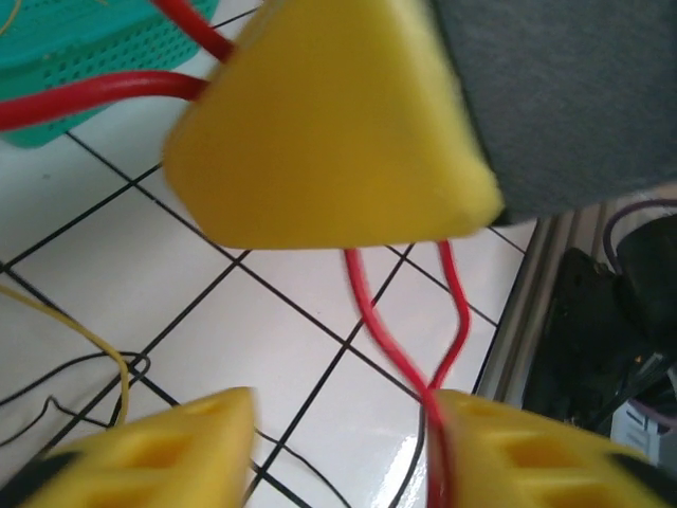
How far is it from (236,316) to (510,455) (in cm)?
24.0

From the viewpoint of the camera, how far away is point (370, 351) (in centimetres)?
30.5

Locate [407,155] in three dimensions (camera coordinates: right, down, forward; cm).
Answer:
(0.7, -1.0, 4.3)

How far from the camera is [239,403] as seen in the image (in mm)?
85

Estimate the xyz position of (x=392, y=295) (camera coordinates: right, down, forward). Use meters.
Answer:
(0.045, 0.032, 0.337)

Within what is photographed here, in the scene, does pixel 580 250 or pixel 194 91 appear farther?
pixel 580 250

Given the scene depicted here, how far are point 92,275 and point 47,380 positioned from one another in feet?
0.224

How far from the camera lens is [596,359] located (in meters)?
0.334

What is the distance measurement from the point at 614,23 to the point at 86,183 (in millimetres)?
334

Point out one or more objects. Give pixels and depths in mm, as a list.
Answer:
- table [127, 275]: 276 mm

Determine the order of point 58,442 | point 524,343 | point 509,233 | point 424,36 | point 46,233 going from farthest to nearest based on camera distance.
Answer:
point 509,233
point 524,343
point 46,233
point 58,442
point 424,36

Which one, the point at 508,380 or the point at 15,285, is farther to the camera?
the point at 508,380

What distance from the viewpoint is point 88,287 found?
264 mm

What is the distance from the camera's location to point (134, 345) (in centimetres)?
25.6

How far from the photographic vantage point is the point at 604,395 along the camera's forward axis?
1.105 feet

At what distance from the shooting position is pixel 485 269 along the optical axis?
38.6 centimetres

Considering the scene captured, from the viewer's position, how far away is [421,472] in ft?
0.891

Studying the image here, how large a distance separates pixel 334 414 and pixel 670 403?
306 millimetres
